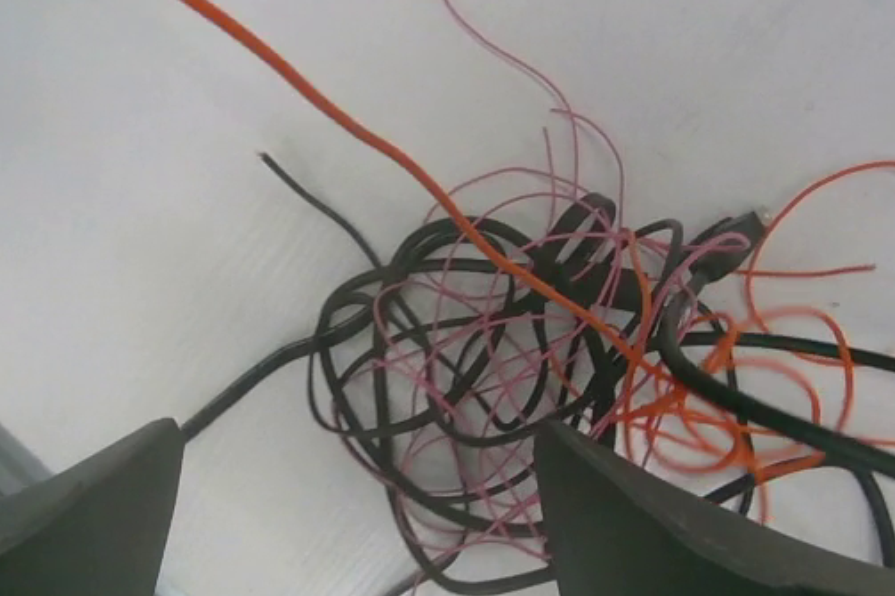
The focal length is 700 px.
The black plug at (717, 262) lies roughly 7.3 in from the fingertips.
